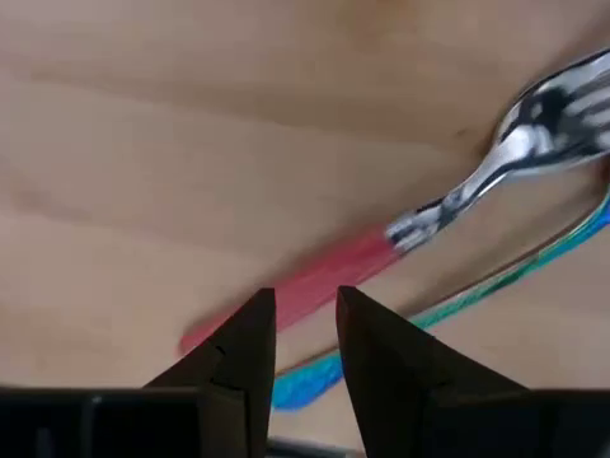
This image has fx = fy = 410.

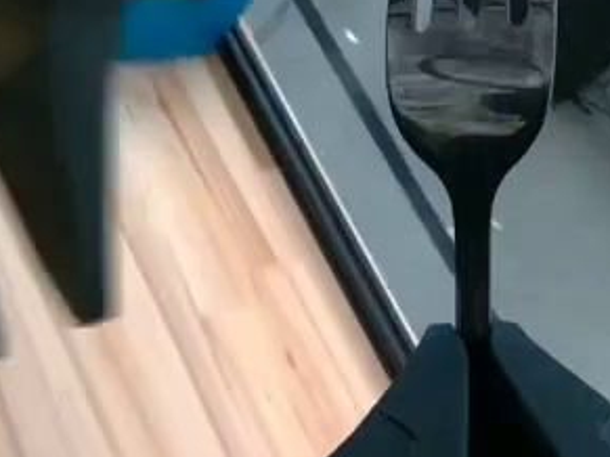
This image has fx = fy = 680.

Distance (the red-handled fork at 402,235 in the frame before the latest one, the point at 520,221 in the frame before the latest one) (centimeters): 3.3
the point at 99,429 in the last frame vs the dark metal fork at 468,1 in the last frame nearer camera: dark metal fork at 468,1 in the last frame
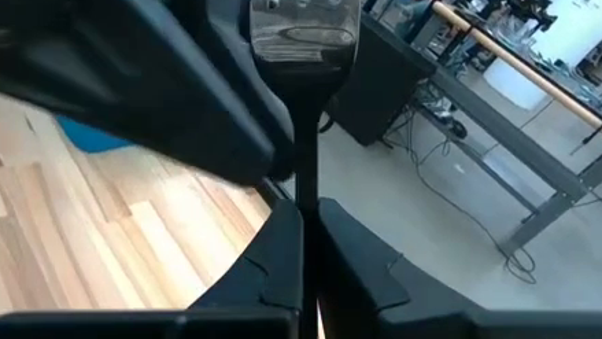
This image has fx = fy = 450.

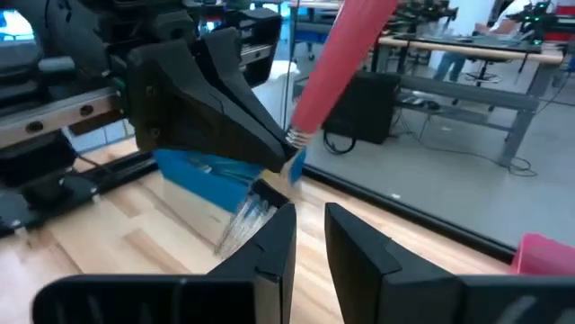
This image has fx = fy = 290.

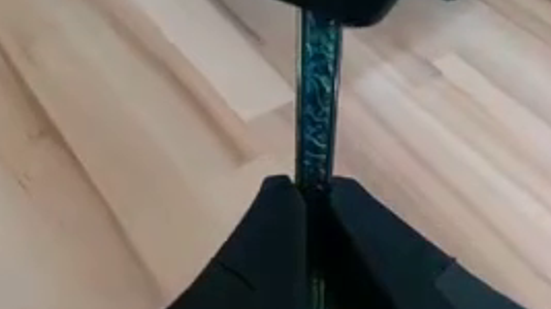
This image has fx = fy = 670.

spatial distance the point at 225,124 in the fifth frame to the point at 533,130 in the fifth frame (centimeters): 18.7
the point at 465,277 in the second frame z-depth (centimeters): 10.1
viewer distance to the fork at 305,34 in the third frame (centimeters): 9.9
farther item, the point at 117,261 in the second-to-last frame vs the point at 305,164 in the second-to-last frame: point at 305,164 in the second-to-last frame
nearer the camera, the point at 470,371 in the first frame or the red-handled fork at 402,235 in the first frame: point at 470,371 in the first frame
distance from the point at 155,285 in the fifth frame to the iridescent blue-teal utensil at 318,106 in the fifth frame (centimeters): 23.5
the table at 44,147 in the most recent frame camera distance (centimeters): 36.0
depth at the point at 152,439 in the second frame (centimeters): 38.7
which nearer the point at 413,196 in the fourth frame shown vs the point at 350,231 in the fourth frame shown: point at 350,231 in the fourth frame shown
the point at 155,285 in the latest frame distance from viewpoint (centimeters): 31.6
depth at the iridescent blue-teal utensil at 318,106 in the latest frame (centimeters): 10.0
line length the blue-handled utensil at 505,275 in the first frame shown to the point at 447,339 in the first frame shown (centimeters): 3.2
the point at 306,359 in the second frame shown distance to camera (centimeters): 45.4
